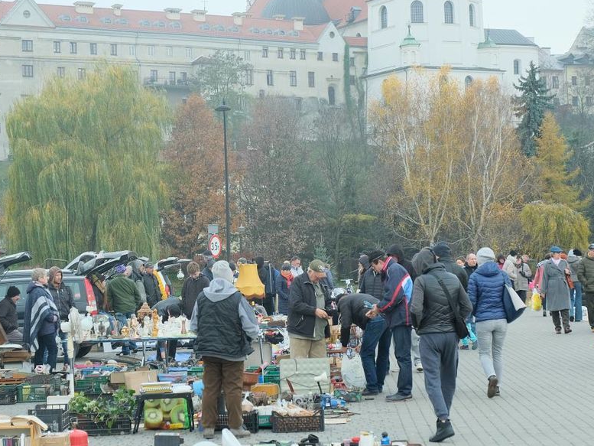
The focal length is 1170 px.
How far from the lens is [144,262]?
29.5 metres

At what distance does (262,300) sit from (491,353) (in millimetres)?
14925

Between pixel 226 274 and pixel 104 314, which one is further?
pixel 104 314

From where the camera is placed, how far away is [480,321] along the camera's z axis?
15.1m

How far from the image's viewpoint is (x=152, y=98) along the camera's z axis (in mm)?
51962

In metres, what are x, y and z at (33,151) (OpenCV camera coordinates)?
(-10.86, -2.96, 47.81)

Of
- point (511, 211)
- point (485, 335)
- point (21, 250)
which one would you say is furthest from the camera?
point (511, 211)

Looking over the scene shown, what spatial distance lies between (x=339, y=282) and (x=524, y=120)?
2028 centimetres

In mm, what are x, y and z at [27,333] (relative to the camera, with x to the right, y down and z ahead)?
(-3963, 1634, 17078)

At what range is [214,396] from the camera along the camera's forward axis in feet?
39.6

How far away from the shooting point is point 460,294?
38.5 feet

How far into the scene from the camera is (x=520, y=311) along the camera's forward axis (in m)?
15.1

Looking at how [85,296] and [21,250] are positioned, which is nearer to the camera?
[85,296]

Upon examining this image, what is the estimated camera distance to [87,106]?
4949 centimetres

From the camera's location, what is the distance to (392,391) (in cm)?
1592

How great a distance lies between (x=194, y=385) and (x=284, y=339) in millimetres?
6192

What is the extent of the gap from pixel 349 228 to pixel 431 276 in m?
60.8

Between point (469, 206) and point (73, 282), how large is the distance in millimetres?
49068

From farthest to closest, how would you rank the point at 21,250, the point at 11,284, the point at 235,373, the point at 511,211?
the point at 511,211, the point at 21,250, the point at 11,284, the point at 235,373

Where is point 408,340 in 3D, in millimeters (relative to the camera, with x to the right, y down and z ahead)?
(1401, 1481, 14808)

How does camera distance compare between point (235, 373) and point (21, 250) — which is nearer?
point (235, 373)

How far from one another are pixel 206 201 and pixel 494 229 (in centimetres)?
1652

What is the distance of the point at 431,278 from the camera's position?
1182 cm
